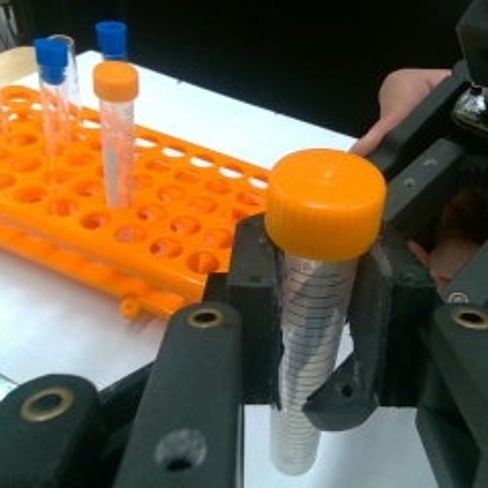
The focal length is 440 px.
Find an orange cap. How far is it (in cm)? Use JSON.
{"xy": [328, 186], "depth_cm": 8.6}
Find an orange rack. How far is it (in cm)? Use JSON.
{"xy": [145, 249], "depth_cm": 23.9}
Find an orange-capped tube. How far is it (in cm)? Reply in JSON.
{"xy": [114, 74], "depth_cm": 20.5}
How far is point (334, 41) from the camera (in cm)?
96.7
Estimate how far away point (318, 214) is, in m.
0.082
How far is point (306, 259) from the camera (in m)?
0.089
